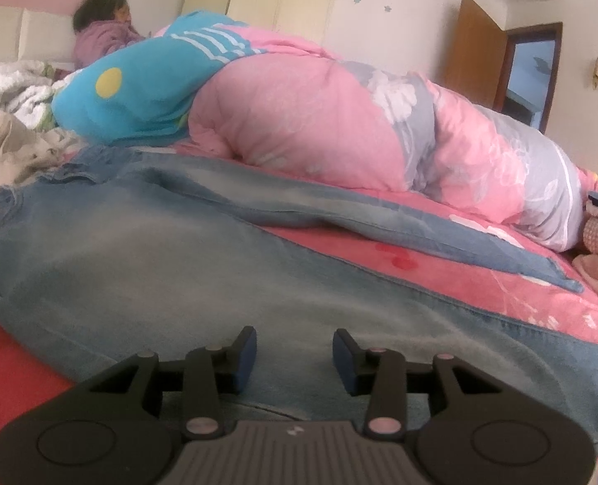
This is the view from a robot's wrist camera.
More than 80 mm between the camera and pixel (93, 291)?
yes

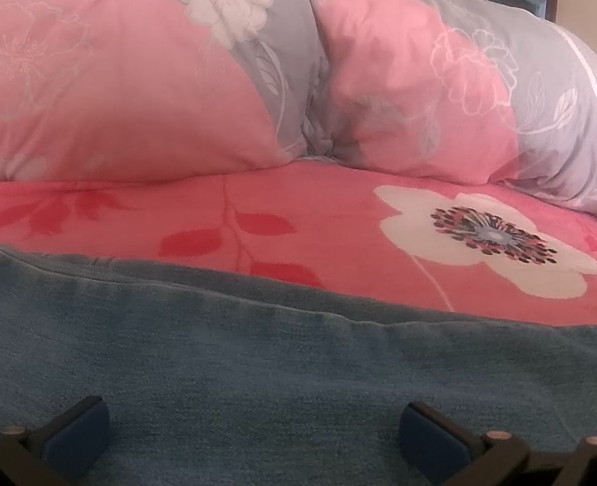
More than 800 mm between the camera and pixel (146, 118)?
no

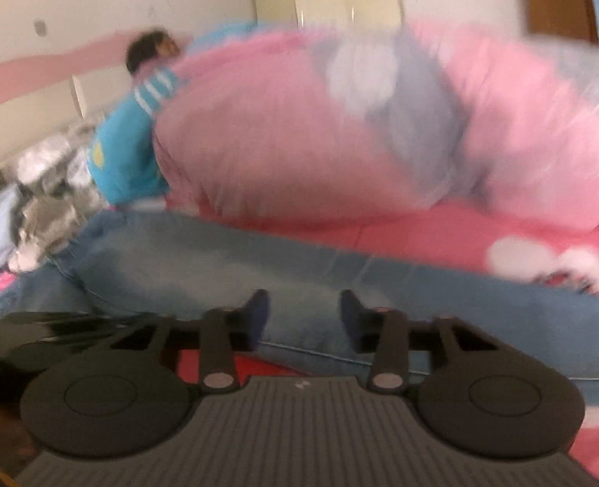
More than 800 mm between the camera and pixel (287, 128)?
no

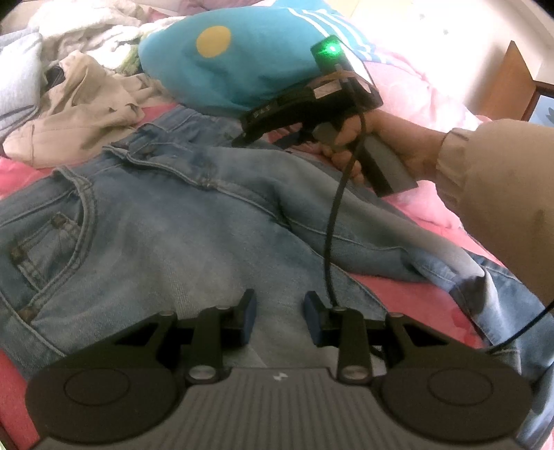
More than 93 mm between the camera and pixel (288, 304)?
yes

